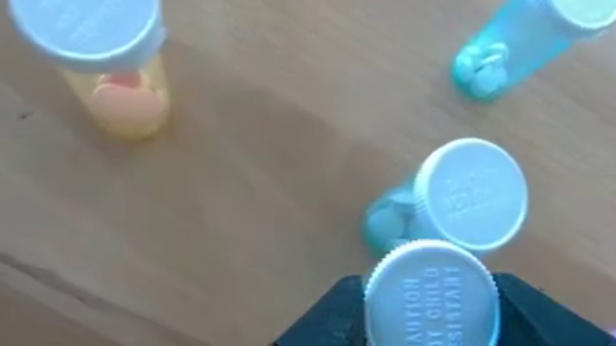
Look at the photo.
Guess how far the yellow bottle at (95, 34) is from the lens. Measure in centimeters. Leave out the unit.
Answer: 11.0
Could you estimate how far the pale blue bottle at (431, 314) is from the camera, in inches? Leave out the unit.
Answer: 3.7
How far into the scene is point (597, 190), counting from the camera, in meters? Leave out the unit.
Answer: 0.192
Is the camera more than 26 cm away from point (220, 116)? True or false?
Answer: False
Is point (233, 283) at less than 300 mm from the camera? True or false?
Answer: True
